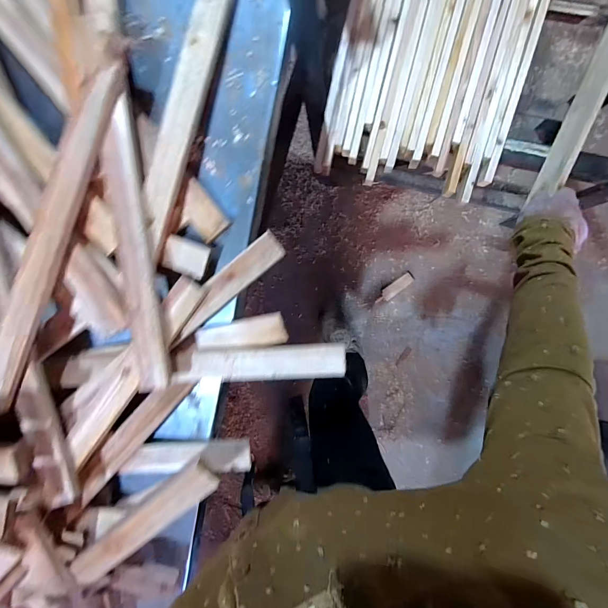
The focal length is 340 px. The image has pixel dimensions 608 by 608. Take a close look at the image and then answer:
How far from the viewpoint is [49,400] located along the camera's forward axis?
1.557 ft

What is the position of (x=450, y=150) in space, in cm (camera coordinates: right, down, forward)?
(27.9, -29.3, 63.8)

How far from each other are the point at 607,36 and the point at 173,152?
2.220 feet

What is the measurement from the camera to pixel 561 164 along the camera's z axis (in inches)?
20.58

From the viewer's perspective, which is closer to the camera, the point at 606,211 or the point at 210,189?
the point at 210,189

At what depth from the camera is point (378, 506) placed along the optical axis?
27.7 cm

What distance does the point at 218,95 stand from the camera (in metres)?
0.461

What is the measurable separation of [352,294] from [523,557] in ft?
3.362

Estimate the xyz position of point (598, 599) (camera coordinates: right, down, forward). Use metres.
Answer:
(0.139, 0.139, 0.158)

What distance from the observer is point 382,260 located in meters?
1.156

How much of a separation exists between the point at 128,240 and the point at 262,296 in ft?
2.585

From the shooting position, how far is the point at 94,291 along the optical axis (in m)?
0.463

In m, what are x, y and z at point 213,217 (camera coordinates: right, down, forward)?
(-0.129, -0.123, 0.477)

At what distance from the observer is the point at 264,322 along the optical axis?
475mm

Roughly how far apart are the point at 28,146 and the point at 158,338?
0.987ft

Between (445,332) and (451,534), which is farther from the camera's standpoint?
(445,332)

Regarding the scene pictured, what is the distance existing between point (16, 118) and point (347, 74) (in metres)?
0.525

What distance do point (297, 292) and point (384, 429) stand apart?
59.2 centimetres

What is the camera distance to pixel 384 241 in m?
1.147

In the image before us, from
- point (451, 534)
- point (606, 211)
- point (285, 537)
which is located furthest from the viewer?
point (606, 211)

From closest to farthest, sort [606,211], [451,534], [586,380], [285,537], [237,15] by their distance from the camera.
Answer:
[451,534]
[285,537]
[586,380]
[237,15]
[606,211]

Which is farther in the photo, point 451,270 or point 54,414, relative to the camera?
point 451,270

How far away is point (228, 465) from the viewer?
503 millimetres
